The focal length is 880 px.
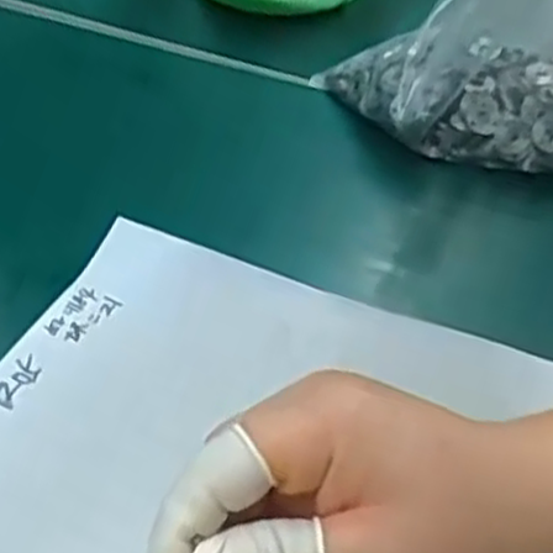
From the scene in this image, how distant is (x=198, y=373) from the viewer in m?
0.346

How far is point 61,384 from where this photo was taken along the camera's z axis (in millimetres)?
336

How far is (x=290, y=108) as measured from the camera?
1.633ft

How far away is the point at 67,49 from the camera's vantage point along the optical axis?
52.3 centimetres

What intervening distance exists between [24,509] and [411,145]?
26.5cm

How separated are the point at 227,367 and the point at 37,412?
0.076m

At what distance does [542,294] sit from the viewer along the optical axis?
40.1cm

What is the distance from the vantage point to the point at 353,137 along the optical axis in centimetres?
47.5

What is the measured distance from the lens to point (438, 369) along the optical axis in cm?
34.3

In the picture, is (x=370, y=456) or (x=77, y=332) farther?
(x=77, y=332)

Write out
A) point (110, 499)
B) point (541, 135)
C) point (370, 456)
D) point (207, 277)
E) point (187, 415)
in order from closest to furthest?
point (370, 456)
point (110, 499)
point (187, 415)
point (207, 277)
point (541, 135)

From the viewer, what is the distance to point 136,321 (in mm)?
363

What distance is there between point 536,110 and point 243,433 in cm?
27.7

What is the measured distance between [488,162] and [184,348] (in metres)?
0.188

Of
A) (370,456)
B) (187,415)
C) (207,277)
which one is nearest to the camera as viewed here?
(370,456)

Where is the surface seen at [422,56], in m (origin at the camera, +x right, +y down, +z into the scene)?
(0.076, -0.113, 0.478)

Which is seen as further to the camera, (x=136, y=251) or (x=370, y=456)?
(x=136, y=251)

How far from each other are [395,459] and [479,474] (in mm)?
23

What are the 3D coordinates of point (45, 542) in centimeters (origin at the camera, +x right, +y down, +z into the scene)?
(-7.7, 8.9, 28.3)

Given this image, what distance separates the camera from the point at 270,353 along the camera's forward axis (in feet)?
1.157

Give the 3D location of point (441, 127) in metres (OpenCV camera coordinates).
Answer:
(0.080, -0.072, 0.447)

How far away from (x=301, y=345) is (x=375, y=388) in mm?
96

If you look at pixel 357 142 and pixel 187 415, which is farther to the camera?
pixel 357 142
